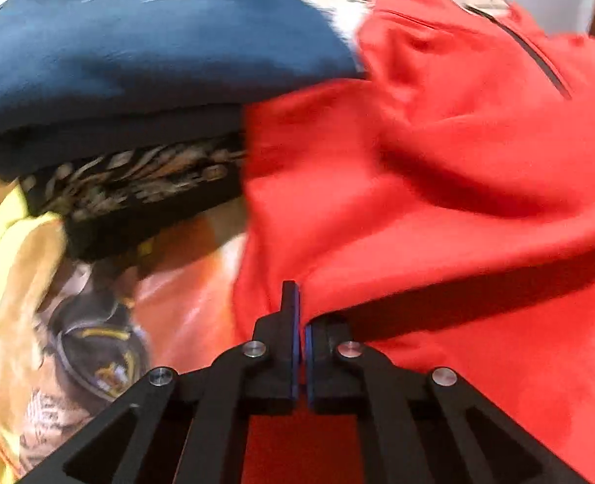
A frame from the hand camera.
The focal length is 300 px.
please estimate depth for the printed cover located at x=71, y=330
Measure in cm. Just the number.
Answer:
18.4
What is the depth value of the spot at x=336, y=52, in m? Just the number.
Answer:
0.145
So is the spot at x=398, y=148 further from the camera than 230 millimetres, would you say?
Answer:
Nope
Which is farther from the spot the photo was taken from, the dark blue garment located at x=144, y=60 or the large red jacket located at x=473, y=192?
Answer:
large red jacket
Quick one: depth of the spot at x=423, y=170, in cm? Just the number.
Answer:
14.4
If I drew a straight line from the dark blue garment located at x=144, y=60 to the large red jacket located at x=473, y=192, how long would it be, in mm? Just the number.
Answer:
170
